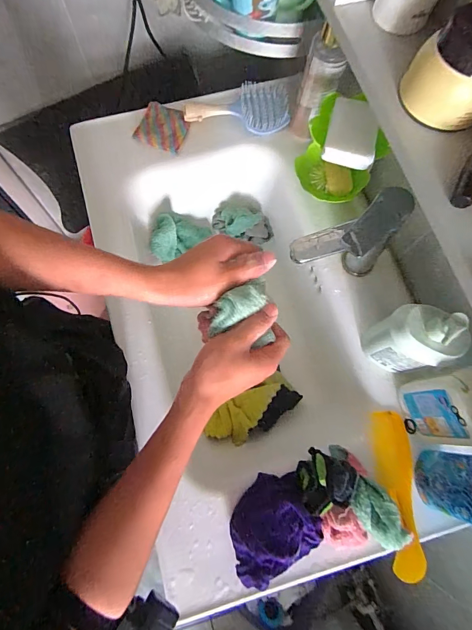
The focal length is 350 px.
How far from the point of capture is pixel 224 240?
36.9cm

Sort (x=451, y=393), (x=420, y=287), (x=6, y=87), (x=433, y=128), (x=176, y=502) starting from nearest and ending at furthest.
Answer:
(x=433, y=128) < (x=451, y=393) < (x=176, y=502) < (x=420, y=287) < (x=6, y=87)

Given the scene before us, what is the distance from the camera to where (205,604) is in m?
0.450

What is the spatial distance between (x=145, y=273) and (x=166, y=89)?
62.4 centimetres

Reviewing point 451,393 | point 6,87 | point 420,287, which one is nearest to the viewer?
point 451,393

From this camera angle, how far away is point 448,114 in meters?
0.328

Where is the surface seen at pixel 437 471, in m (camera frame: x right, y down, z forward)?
(0.247, 0.194, 0.464)

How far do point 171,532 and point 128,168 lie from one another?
0.578 m

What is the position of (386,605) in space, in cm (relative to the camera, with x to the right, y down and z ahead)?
(37.3, 73.3, 93.9)

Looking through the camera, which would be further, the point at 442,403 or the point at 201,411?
the point at 442,403

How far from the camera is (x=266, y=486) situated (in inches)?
18.86

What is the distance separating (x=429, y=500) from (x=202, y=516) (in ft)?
0.963

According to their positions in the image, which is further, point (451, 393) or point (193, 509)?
point (193, 509)

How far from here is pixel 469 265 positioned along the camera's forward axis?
314mm

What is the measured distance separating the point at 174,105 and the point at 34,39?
305 mm

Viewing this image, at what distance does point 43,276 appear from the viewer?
330 millimetres

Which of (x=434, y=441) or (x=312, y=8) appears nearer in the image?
(x=434, y=441)

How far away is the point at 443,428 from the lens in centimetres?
46.0

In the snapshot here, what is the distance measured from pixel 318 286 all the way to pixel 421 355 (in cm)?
20.4

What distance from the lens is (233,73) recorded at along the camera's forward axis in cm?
74.3

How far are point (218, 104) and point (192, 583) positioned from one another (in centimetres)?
76.2

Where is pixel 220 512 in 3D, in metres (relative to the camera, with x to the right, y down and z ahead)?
(-0.024, 0.262, 0.476)

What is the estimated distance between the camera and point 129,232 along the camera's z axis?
2.087ft
